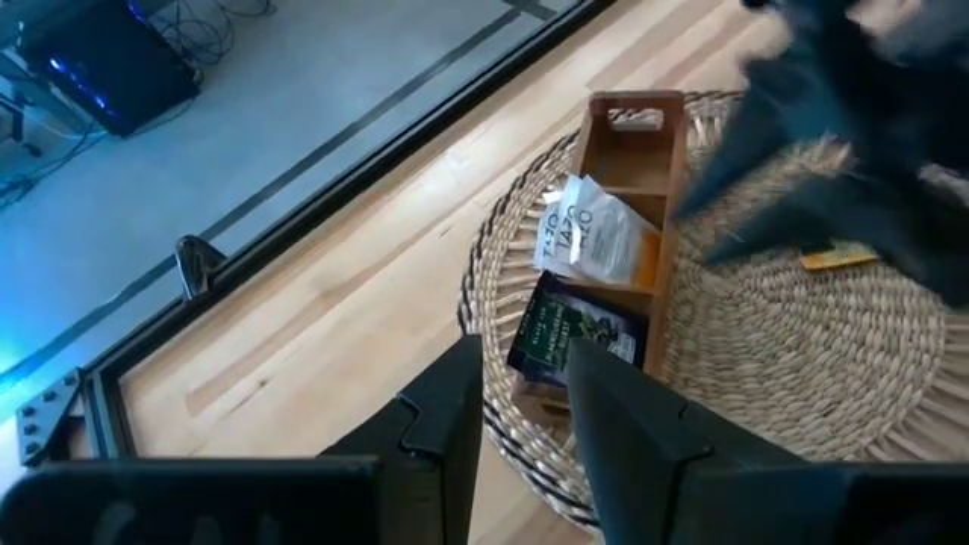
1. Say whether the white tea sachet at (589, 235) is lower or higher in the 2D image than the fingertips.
higher
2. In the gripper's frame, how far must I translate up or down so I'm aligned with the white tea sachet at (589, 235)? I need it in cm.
down 2.4
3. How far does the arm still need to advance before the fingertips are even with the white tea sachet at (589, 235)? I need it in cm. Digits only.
19.6
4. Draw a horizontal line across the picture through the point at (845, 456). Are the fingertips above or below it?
above
